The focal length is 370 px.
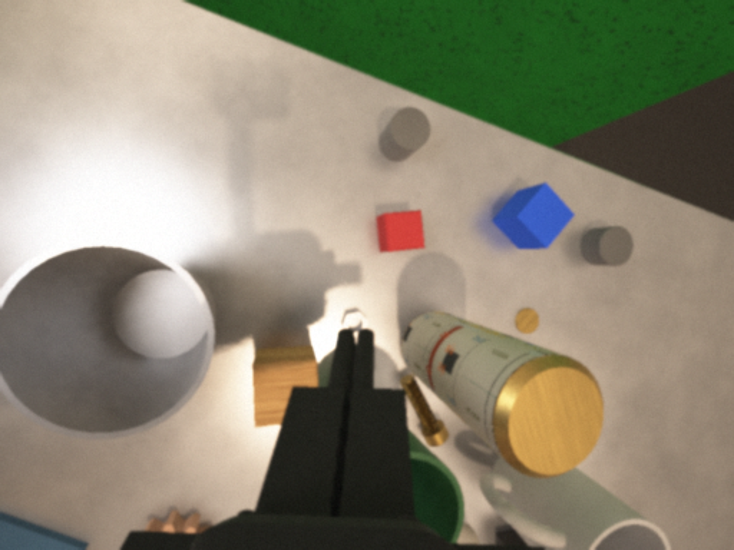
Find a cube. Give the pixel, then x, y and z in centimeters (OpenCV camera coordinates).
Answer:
[280,378], at (-5.2, 6.2, 22.2)

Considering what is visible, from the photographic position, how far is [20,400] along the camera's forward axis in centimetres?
16.0

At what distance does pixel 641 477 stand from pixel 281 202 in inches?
15.37

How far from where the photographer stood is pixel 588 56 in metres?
0.545

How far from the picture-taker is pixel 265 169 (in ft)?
0.825

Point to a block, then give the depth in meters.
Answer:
(400,231), 0.246 meters

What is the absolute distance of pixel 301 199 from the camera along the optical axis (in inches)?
10.13

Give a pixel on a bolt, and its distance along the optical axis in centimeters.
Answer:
[430, 424], 27.1 centimeters

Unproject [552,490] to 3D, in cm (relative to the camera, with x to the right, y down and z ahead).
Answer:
(12.5, 14.5, 24.9)

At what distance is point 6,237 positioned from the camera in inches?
8.75

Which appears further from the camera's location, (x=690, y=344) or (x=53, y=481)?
(x=690, y=344)

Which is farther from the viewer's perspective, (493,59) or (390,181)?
(493,59)

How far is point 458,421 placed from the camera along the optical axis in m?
0.291

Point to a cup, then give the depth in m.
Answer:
[103,338], 0.221 m

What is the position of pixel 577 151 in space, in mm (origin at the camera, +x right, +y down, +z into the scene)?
(744, -439, 1310)

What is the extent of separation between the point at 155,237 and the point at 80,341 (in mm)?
74

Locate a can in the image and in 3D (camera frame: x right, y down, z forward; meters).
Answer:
(508, 391), at (0.057, 0.047, 0.150)

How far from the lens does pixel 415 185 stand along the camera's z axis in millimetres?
274

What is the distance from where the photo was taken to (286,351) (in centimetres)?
24.6

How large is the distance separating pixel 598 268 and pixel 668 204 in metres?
0.090

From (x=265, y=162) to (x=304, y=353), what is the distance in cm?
13.1

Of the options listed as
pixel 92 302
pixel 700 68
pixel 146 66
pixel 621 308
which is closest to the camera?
pixel 92 302

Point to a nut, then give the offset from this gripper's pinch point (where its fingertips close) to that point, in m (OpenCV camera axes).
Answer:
(350, 315), offset (-0.007, -0.003, 0.091)
